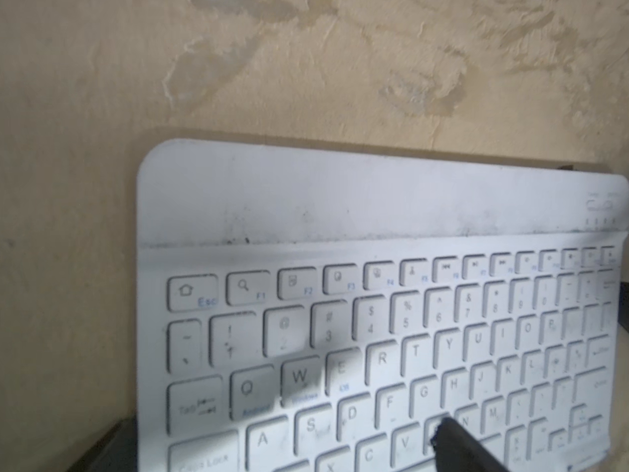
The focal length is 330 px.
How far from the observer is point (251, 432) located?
0.10 meters

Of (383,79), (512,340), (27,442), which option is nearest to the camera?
(27,442)

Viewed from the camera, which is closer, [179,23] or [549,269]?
[179,23]

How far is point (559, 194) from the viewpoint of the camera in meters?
0.16

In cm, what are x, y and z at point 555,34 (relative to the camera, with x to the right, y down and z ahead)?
(11.0, -8.7, 15.6)

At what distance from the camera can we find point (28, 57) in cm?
7.3

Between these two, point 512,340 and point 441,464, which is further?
point 512,340

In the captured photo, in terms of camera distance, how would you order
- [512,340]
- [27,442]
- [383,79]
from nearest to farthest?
[27,442] → [383,79] → [512,340]

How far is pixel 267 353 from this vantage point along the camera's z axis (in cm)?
10.2

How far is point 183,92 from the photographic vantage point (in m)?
0.09

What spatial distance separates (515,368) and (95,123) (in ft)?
0.60

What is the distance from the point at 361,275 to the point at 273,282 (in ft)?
0.10

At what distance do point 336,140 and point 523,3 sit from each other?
0.11m

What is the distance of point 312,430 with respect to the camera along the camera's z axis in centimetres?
11.2

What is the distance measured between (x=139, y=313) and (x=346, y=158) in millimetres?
74

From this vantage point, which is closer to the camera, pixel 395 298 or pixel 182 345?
pixel 182 345

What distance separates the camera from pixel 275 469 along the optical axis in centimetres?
10.9

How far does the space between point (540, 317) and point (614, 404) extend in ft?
0.36

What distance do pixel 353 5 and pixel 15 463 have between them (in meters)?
0.16

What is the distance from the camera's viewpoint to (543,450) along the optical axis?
175 millimetres

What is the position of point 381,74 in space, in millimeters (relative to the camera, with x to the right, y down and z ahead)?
(23, -53, 116)

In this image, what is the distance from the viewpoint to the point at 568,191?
161 mm

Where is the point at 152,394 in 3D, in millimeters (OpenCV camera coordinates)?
(-44, 40, 90)
